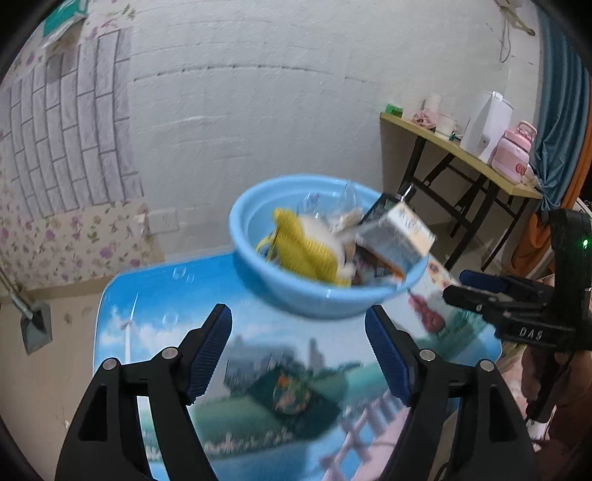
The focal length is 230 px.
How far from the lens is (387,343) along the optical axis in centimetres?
8.3

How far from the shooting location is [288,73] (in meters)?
0.548

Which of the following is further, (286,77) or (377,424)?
(286,77)

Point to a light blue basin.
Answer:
[259,266]

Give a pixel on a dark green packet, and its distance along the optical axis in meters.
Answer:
(296, 400), 0.188 meters

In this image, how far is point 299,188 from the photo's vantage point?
14.08 inches

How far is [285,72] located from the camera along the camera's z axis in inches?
21.33

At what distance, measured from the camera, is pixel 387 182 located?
1005mm

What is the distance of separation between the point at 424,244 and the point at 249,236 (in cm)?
21.1

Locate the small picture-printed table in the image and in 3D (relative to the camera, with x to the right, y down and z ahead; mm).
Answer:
(155,296), at (-193, 67, 262)

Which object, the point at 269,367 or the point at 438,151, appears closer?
the point at 269,367

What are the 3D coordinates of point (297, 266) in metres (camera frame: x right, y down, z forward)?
(0.000, 0.017, 0.200)

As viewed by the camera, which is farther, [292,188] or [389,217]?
[292,188]

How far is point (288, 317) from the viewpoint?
10.61 inches

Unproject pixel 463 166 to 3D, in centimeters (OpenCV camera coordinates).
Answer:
(84.2, -41.0, 87.0)

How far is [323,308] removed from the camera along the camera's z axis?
0.750ft

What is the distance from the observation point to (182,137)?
56.7 centimetres

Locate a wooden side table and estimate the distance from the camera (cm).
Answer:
[463,155], 48.1 cm

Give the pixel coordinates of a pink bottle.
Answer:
(514, 152)

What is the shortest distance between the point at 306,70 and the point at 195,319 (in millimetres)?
727

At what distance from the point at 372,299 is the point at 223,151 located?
659mm

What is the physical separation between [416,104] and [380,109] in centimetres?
21.6
